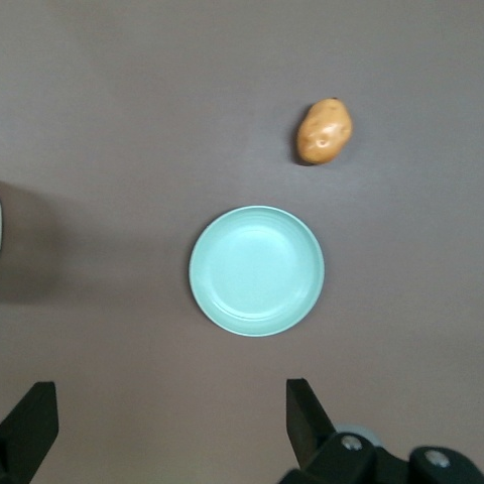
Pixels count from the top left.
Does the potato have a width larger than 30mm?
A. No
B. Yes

B

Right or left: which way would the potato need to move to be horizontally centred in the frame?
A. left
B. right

A

